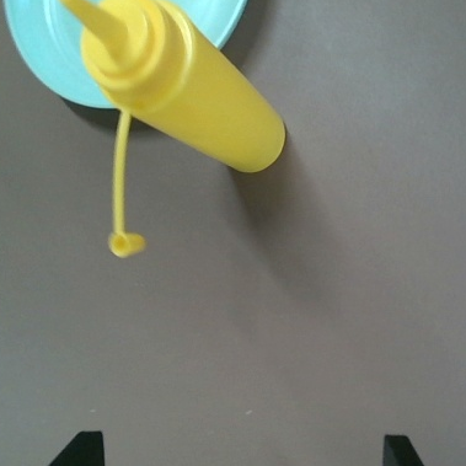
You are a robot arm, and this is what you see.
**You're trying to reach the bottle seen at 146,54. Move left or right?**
left

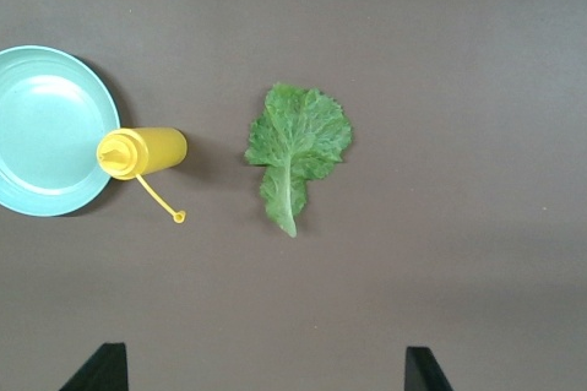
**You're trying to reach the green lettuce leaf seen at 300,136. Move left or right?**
right

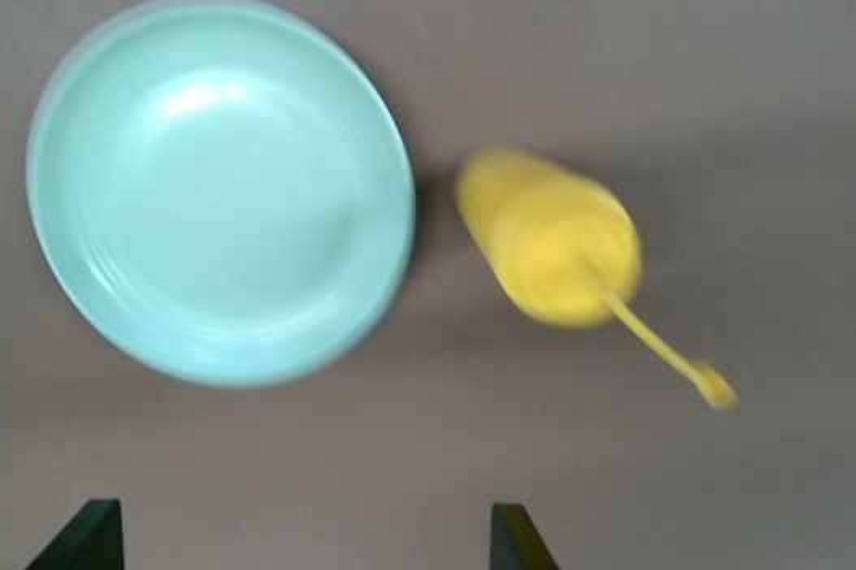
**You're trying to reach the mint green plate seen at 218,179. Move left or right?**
left

